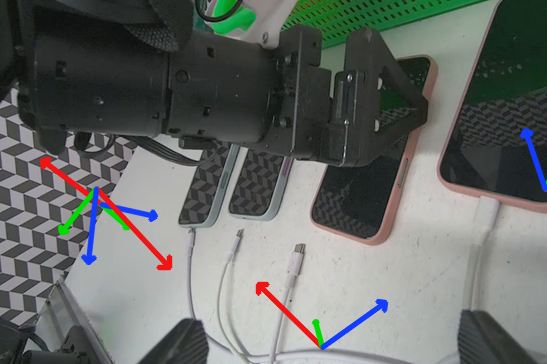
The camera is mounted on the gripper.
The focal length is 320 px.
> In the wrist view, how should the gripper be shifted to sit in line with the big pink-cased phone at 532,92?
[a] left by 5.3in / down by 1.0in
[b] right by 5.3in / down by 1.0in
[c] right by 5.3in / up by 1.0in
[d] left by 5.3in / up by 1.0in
[c] right by 5.3in / up by 1.0in
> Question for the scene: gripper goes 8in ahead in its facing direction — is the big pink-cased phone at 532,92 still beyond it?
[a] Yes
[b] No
[b] No
